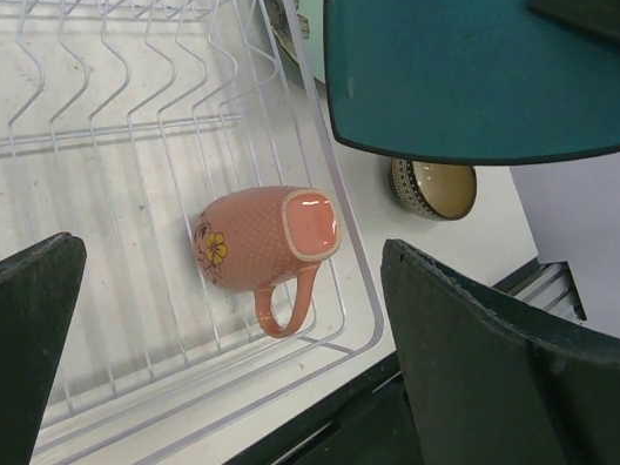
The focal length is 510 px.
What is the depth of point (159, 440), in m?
0.393
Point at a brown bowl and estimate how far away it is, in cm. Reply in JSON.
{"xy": [438, 200], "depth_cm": 59.5}
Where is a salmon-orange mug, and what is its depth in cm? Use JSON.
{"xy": [265, 236], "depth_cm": 34.4}
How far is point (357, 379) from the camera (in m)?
0.514
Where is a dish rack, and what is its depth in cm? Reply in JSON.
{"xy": [68, 95], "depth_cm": 41.1}
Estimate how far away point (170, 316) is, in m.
0.419
